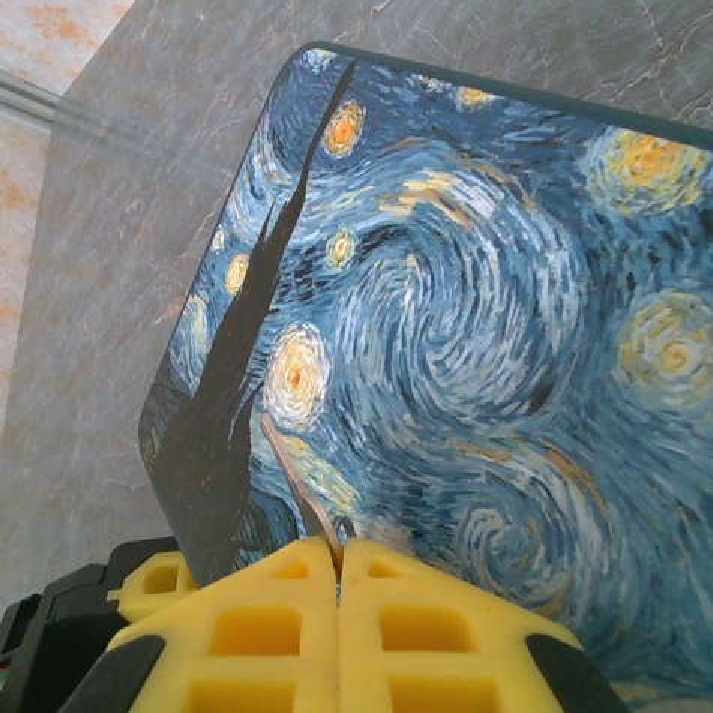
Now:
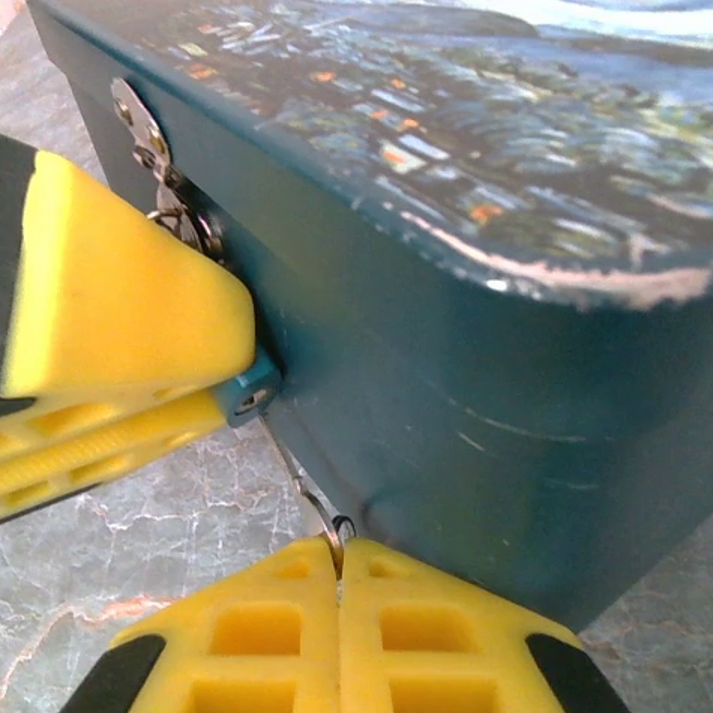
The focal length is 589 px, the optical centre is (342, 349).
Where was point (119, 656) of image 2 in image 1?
on the gripper
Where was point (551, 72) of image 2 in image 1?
out of view
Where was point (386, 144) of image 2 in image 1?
out of view
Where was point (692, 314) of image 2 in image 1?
out of view
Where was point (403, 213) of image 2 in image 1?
out of view
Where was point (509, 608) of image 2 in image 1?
on the gripper
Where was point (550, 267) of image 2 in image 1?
out of view
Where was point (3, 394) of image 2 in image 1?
out of view
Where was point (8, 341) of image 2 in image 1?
out of view
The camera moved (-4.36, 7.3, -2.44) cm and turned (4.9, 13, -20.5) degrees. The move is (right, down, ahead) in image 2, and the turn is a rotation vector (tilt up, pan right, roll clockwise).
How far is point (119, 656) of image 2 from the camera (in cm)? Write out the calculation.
Match in image 1: it moves with the camera, so can't triangulate
Depth ≈ 6.1 cm
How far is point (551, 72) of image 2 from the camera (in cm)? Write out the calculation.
Match in image 1: out of view, so can't triangulate
Depth ≈ 6.6 cm
